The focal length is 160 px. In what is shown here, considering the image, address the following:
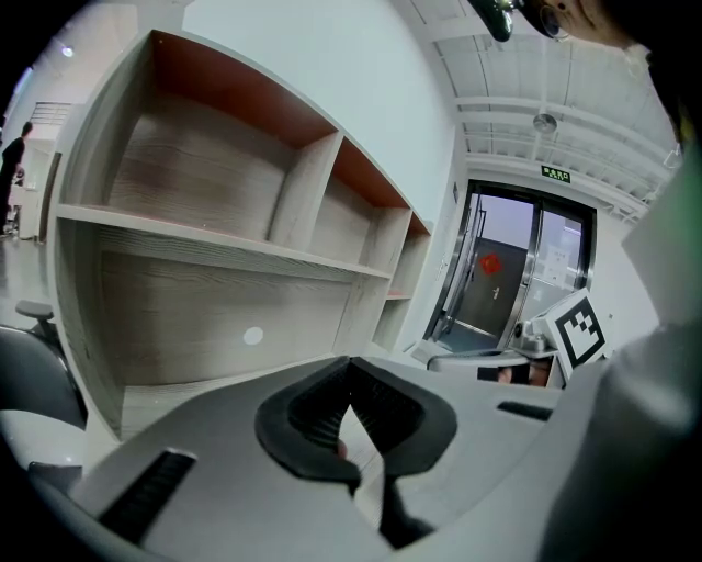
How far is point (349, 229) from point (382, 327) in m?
0.482

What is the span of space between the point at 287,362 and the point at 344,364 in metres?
0.448

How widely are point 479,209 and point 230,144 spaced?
9.136ft

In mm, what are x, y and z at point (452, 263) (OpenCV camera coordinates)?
(1424, -199, 2033)

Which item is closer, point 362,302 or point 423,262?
point 362,302

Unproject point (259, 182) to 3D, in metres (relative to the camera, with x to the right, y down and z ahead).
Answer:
(-0.169, -0.184, 0.269)

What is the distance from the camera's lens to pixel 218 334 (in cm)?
29.2

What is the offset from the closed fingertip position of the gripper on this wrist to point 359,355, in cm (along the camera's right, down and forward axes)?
(2.9, 19.6, 40.0)

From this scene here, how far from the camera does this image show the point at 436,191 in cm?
89.4

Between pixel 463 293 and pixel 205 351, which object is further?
pixel 463 293

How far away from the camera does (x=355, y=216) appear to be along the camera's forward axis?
1.560 ft

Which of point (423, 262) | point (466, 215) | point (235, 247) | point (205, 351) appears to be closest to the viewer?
point (235, 247)

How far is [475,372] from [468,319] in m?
2.579

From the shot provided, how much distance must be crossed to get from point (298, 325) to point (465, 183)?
2.537 meters

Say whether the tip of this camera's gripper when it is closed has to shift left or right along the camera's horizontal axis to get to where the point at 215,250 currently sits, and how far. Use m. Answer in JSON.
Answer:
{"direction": "left", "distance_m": 0.233}

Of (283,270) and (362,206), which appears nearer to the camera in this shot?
(283,270)

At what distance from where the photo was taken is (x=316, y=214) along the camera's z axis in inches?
9.18

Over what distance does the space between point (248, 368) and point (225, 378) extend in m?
0.064

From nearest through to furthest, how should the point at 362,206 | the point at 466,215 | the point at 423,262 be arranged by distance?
1. the point at 362,206
2. the point at 423,262
3. the point at 466,215

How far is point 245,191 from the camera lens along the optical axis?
0.842 ft

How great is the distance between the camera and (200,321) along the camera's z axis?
0.257m

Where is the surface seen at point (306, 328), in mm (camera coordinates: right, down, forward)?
(-123, 150, 477)

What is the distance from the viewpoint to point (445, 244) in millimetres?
1666

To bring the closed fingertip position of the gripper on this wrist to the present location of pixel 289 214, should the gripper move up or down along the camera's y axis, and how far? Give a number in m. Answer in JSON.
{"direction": "up", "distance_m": 0.164}

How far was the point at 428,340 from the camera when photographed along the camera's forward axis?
7.119 feet

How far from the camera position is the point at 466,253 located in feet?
6.687

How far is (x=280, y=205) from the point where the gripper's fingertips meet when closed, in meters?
0.303
